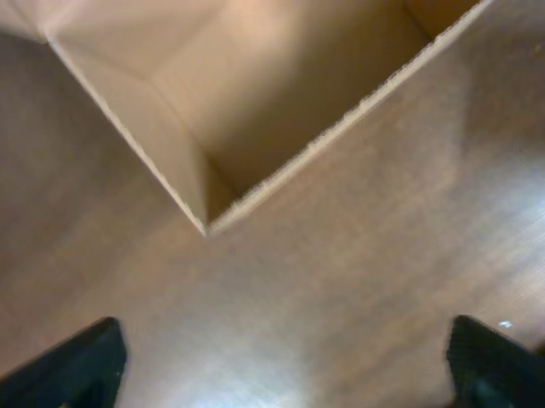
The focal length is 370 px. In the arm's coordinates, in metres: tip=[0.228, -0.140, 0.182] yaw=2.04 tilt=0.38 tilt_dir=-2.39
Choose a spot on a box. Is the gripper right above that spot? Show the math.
Box: pixel (231, 83)
Spot straight below the gripper: (318, 224)
Gap right in the picture ≈ -0.068 m
Gap up in the picture ≈ 0.109 m
Picture right, in the arm's axes = (cos(yaw), sin(yaw)) = (cos(2.04), sin(2.04)) = (-0.452, 0.892)
Picture up, in the arm's axes = (-sin(yaw), cos(yaw)) = (-0.892, -0.452)
Move = gap right · picture right + gap up · picture up = -0.068 · (-0.452, 0.892) + 0.109 · (-0.892, -0.452) = (-0.066, -0.110) m
Goal = tip + move = (0.228, -0.140) + (-0.066, -0.110) = (0.162, -0.250) m
Length of the move = √((-0.066)² + (-0.110)²) = 0.128 m
Lined up (within 0.02 m)? 0.128 ≥ 0.02, so no
